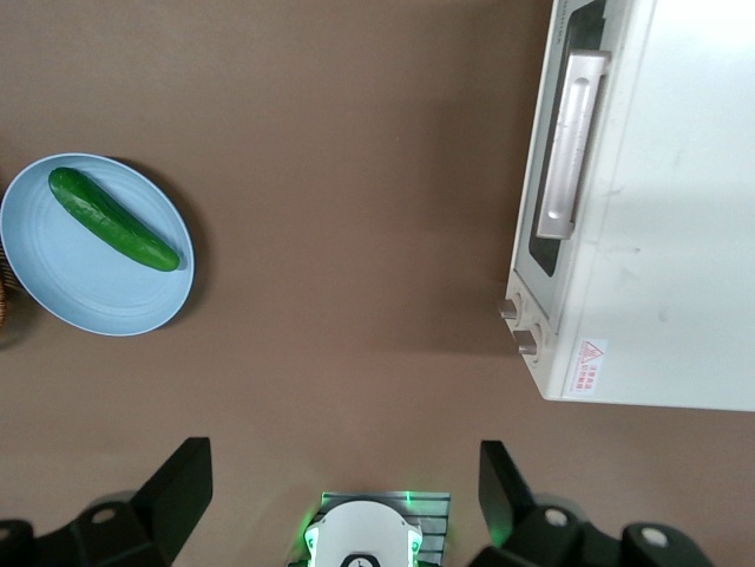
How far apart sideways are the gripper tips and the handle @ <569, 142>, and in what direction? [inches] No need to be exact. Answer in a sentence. To line the gripper up with the handle @ <569, 142>, it needs to move 6 inches to the right.
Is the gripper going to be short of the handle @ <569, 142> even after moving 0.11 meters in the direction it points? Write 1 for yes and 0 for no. 1
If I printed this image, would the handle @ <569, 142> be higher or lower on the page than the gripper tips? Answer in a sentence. In the image, the handle @ <569, 142> appears higher than the gripper tips.
